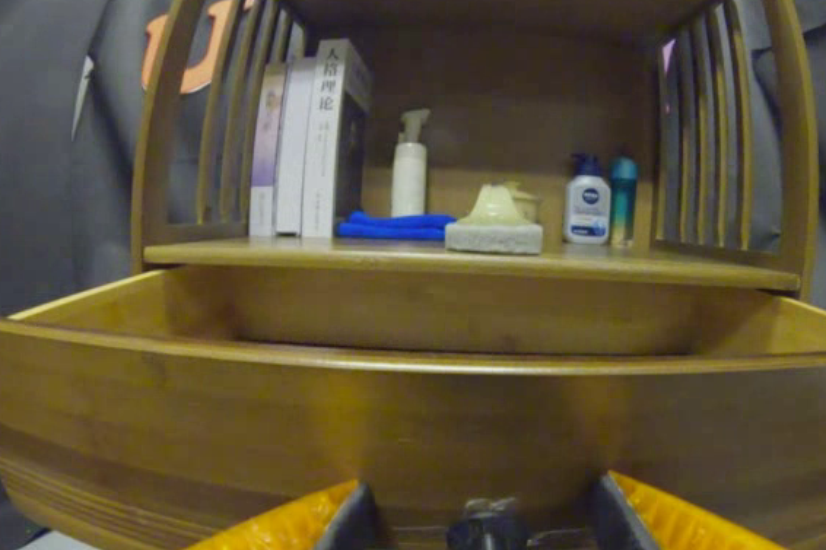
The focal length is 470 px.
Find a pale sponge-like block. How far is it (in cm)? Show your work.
Location: (517, 239)
Edges: (444, 238), (542, 238)
Apparent size = 542 - 444 = 98 px
Real size ≈ 7.1 cm
Distance = focal length * real size / apparent size = 470 * 7.1 / 98 = 34.1 cm
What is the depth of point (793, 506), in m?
0.154
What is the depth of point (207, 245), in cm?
32.6
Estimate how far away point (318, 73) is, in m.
0.453
